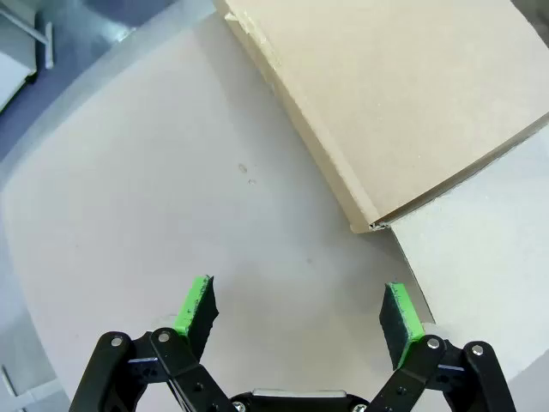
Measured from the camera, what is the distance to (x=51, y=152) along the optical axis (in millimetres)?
295

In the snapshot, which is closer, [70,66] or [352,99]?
[352,99]

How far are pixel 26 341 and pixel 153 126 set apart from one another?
1424mm

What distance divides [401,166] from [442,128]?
3.0 cm

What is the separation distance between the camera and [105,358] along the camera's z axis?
82mm

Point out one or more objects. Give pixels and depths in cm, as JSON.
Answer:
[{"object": "box", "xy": [402, 95], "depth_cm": 13.4}]

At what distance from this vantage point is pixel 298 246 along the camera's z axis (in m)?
0.240

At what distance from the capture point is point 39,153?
0.982 ft

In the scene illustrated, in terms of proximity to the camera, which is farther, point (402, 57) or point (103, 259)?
point (103, 259)

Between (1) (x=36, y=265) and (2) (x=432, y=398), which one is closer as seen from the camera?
(2) (x=432, y=398)

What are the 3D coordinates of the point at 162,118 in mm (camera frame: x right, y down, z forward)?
(-105, -87, 272)

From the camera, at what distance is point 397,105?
5.28 inches

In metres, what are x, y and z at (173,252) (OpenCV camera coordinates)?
(-0.087, 0.036, 0.256)

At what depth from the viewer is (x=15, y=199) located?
302 mm

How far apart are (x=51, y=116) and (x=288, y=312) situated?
1693mm

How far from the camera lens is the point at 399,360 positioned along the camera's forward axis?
4.08 inches

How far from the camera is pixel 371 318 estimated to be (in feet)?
0.740

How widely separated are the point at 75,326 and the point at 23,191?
18.2 centimetres
